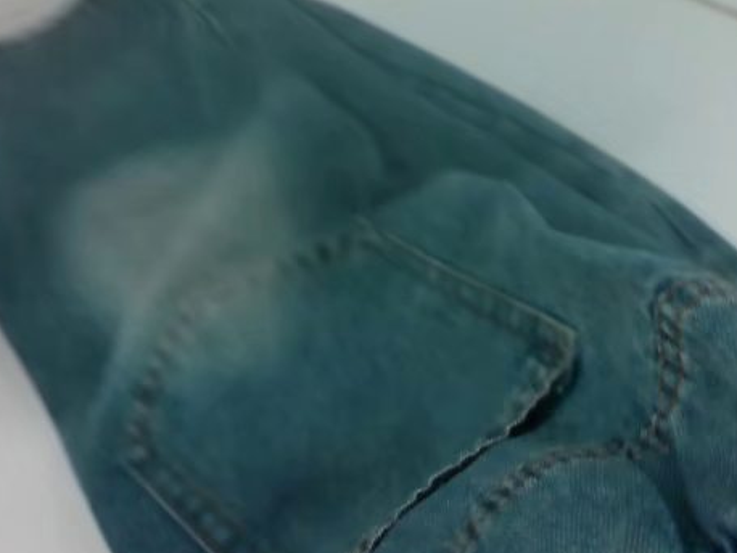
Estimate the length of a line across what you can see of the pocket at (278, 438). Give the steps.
True size ≈ 12.9 cm
Endpoints: (191, 533), (441, 263)
Size in pixels = sqrt((441 - 191)^2 + (533 - 263)^2) = 368 px
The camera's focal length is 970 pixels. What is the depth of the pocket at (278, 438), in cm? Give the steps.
Distance = focal length * true size / size in pixels = 970 * 12.9 / 368 = 34.0 cm
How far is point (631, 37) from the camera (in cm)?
42.3
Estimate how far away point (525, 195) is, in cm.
37.8
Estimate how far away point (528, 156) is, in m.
0.39
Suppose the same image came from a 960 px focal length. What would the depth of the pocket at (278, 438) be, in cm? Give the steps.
Distance = focal length * true size / size in pixels = 960 * 12.9 / 368 = 33.7 cm
